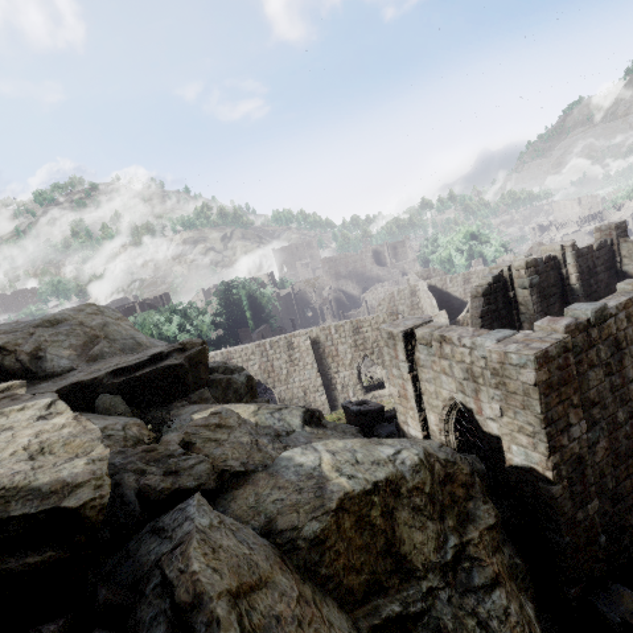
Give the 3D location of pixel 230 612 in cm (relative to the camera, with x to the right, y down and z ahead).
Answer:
(-72, 255, 379)

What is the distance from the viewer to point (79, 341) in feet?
48.9

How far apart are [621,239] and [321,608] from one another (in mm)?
27524

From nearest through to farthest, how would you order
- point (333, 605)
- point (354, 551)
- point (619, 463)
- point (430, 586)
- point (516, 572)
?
point (333, 605) → point (354, 551) → point (430, 586) → point (516, 572) → point (619, 463)

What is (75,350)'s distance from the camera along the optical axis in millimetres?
14334

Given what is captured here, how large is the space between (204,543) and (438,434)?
388 inches

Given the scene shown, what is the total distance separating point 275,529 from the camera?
6.03 meters

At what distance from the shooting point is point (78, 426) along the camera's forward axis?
5.92 m

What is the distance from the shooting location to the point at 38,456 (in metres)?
5.20

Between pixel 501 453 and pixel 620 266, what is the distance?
20517mm

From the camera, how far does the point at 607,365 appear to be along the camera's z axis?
9940 millimetres

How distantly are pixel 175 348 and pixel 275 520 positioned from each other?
963cm

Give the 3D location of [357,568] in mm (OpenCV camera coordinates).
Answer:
(583, 3475, 5902)

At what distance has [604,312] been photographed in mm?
9706

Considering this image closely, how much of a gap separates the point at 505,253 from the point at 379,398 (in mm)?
51645

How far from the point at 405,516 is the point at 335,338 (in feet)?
80.0

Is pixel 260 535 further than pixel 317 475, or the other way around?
pixel 317 475

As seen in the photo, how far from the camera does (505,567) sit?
24.9 feet

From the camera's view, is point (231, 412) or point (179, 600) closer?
point (179, 600)

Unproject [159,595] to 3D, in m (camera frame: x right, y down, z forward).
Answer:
(-1.46, 2.63, 4.20)

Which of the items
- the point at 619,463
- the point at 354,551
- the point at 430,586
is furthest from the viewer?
the point at 619,463

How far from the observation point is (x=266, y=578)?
4.75 m

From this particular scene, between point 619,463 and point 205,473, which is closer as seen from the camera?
point 205,473
